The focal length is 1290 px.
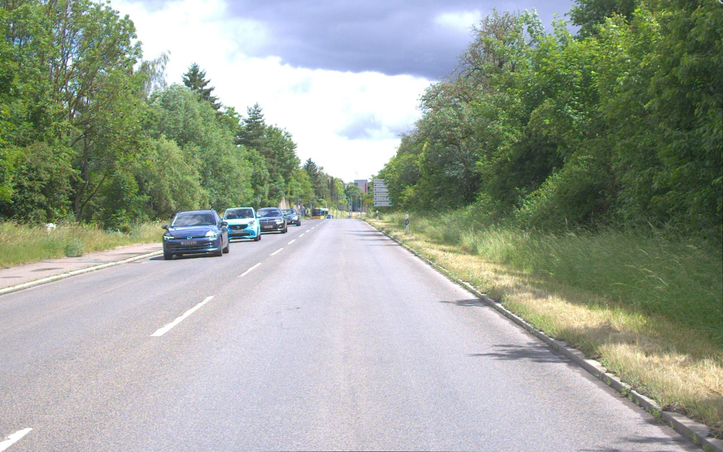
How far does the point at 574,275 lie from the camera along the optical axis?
2471 cm

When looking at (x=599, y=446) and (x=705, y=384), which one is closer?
(x=599, y=446)

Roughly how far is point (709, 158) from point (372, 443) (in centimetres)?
1725

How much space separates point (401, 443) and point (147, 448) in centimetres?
163

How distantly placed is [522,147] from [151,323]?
103 feet

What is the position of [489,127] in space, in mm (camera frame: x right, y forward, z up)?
(5479, 54124, 3909)

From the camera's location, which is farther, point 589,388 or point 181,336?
point 181,336

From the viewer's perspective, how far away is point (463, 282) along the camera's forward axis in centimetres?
2525

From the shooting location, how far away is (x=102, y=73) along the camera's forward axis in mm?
56776

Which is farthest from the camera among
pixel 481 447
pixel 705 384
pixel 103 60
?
pixel 103 60

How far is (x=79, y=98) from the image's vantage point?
60.3m

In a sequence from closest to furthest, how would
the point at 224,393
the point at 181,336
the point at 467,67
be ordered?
the point at 224,393 → the point at 181,336 → the point at 467,67

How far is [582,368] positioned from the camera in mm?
12106

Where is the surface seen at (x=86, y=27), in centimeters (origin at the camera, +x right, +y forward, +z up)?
(-1197, 5676, 848)

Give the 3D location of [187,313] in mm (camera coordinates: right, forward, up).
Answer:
(-2342, 17613, -1257)

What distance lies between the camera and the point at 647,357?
1141 cm

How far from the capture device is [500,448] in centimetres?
818

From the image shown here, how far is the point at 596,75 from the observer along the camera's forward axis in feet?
132

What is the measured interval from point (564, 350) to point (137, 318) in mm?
6457

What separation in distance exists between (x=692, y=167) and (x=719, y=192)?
8.06ft

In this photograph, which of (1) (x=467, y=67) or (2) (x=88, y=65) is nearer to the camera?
(2) (x=88, y=65)

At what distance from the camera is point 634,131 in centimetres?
3297

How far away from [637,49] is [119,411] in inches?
908
